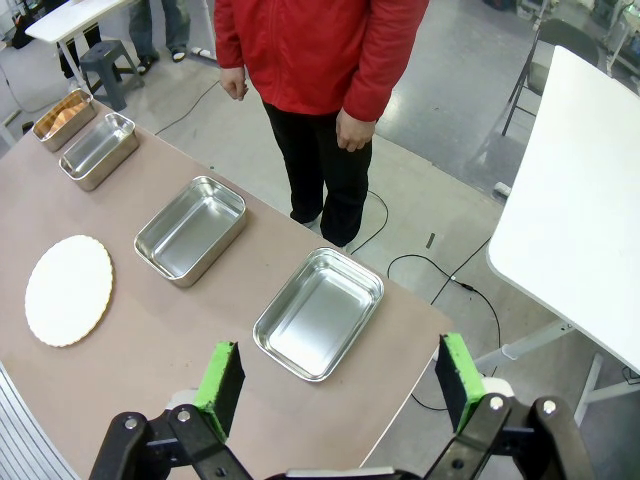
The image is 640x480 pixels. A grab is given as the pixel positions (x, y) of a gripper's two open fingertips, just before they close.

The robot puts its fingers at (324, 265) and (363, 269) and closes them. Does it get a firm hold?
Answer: No

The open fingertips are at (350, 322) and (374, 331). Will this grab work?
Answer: Yes

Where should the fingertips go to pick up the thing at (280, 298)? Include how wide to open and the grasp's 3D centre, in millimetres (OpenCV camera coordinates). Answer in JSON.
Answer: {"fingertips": [[279, 283], [303, 300]], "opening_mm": 46, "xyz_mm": [-46, 69, 556]}

